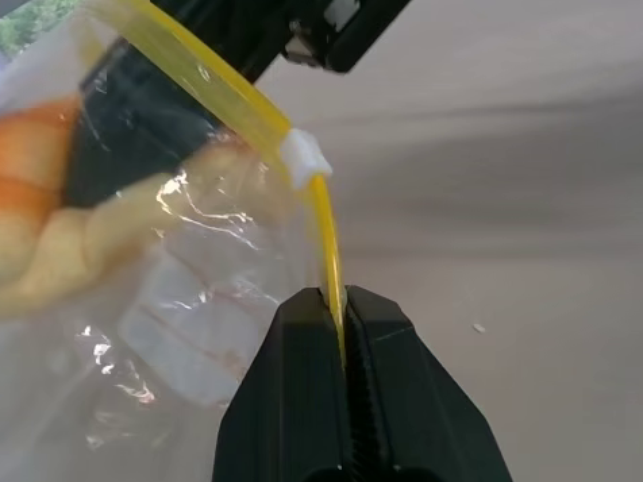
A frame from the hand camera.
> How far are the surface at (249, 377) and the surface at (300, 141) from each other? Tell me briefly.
Straight line: 5 centimeters.
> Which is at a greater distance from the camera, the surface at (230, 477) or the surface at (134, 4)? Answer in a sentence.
The surface at (134, 4) is further.
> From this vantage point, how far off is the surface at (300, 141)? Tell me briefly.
11 centimeters from the camera.
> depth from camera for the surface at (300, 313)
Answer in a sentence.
The camera is 8 centimeters from the surface at (300, 313).
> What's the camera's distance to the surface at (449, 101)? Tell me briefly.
About 25 centimeters.
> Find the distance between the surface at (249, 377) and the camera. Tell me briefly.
7 centimeters.
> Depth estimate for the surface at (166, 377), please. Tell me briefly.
About 15 centimeters.
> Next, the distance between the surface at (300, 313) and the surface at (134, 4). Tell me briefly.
Best guess: 8 centimeters.
